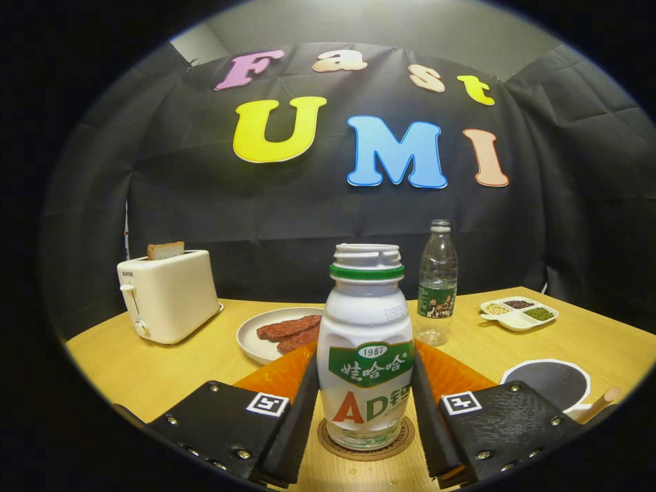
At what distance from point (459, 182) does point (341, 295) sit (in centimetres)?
78.7

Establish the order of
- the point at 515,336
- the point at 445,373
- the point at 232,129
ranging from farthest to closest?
the point at 232,129 → the point at 515,336 → the point at 445,373

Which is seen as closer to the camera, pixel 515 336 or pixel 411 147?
pixel 515 336

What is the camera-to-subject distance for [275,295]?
0.671 meters

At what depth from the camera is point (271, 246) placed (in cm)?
66.6

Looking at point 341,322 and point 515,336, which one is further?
point 515,336

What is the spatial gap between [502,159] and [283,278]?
1015 mm

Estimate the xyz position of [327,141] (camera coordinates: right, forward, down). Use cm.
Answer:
(-1.6, 66.3, -39.3)

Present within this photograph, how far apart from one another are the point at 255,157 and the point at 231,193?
153 millimetres

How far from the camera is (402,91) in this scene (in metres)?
0.660

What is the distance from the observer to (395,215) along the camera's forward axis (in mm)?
678

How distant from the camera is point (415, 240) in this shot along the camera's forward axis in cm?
68.1

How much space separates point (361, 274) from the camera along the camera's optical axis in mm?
98

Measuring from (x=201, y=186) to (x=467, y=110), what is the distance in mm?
1103

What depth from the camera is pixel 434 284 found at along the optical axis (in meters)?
0.279

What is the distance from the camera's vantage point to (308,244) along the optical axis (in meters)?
0.670

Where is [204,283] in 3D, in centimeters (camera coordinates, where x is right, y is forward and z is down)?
(-26.2, 41.4, 8.5)
